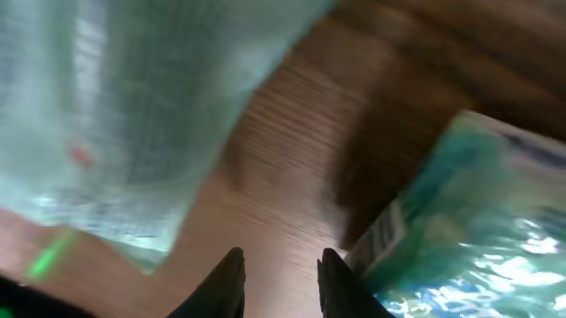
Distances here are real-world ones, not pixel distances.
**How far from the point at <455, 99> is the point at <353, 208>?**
~46 millimetres

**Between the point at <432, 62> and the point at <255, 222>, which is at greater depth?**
the point at <255, 222>

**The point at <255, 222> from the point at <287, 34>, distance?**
~73 millimetres

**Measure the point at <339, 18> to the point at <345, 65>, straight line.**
~11 millimetres

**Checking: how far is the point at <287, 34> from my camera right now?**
~67 millimetres

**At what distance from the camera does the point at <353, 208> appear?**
~96 millimetres

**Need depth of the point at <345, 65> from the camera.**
~68 millimetres

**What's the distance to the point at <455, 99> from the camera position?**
~66 millimetres

